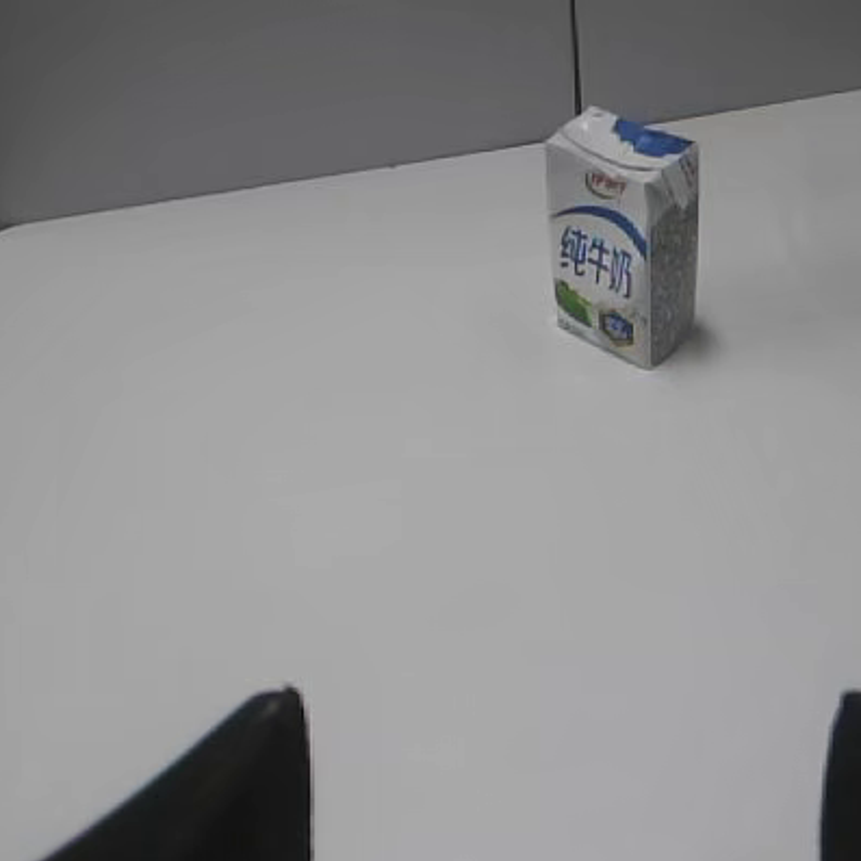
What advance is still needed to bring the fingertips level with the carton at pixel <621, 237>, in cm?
Approximately 38 cm.
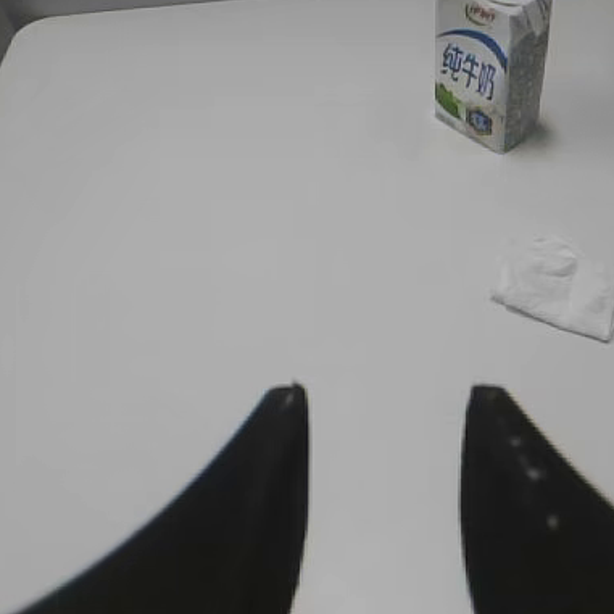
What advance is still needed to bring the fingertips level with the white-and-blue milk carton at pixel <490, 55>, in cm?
Approximately 37 cm.
